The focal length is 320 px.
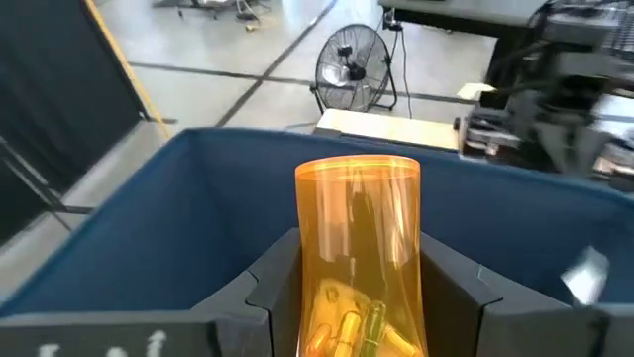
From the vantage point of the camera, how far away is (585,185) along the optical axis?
241 millimetres

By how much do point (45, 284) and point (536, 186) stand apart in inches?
14.69

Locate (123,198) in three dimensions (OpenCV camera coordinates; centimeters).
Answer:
(-17.1, 1.5, 27.7)

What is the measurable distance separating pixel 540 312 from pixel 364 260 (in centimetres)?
4.1

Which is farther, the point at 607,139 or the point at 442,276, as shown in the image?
the point at 607,139

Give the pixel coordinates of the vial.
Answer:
(359, 228)

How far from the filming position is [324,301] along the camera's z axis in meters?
0.083

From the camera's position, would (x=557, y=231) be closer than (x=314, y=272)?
No

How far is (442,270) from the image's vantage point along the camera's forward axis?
0.074 meters

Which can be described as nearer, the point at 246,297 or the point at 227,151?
the point at 246,297

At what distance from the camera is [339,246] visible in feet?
0.269

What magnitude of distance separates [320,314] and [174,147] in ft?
0.962

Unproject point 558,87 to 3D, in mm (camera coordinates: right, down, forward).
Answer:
(245, -96, 326)

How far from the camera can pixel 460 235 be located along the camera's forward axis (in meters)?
0.297

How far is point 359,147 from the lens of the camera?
291mm

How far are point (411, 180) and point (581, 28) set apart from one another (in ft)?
1.251

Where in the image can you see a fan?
[349,68]

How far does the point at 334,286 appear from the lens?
0.082m

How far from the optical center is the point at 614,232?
0.236 metres
